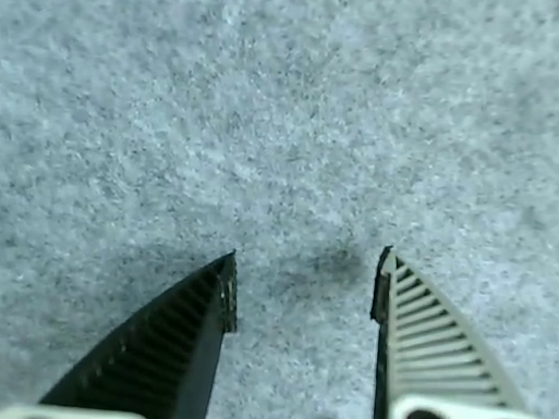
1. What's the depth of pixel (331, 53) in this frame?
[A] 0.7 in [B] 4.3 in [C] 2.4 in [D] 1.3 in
[B] 4.3 in
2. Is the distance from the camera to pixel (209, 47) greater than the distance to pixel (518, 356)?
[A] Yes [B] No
[B] No
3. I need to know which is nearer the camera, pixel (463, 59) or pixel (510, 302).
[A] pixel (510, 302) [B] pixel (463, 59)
[B] pixel (463, 59)
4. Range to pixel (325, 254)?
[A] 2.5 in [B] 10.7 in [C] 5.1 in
[C] 5.1 in
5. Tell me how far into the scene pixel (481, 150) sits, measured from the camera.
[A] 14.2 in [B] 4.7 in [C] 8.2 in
[B] 4.7 in
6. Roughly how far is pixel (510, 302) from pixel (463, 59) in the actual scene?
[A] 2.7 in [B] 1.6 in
[A] 2.7 in
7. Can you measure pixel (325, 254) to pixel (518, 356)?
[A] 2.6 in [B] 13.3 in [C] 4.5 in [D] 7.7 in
[A] 2.6 in
